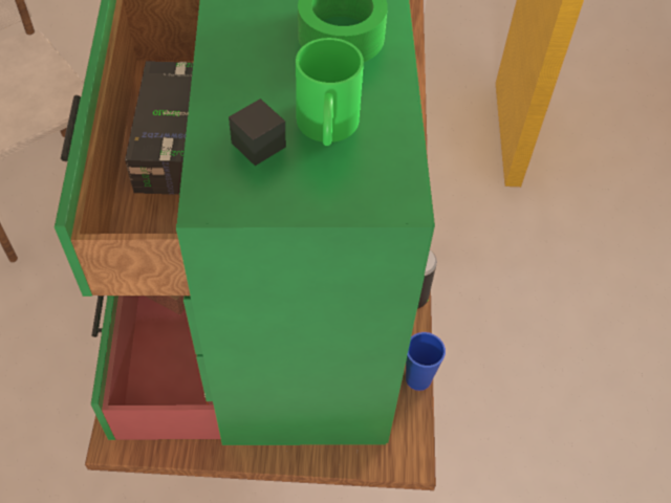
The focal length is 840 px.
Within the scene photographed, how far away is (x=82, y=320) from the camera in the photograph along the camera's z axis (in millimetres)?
2506

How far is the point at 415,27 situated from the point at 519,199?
0.995m

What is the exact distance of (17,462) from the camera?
2.248 m

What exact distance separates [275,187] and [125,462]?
670mm

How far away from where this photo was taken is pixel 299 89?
0.922m

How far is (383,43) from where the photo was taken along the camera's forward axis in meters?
1.057

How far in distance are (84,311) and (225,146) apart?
5.638ft

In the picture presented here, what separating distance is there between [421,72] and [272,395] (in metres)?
0.961

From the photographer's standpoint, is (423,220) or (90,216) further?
(90,216)

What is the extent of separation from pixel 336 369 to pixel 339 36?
45.4cm

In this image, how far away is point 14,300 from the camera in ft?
8.325

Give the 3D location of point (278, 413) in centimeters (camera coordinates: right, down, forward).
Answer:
(-8.8, 24.9, 128.7)

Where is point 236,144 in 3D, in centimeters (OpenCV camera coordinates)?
(-11.2, -12.2, 94.6)

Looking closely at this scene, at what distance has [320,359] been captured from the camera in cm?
114.4

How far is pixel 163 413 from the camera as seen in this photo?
1301mm

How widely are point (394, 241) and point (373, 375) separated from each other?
0.328 m

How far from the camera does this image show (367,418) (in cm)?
131.0

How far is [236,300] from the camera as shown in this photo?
39.79 inches

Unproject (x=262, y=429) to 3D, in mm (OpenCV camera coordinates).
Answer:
(-116, 284, 1336)
